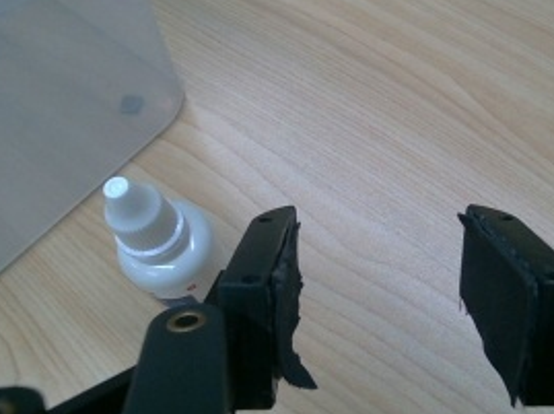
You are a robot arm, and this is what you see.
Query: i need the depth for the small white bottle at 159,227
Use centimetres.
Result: It's about 12.4 cm away.
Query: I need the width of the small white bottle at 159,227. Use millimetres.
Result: About 28 mm across.
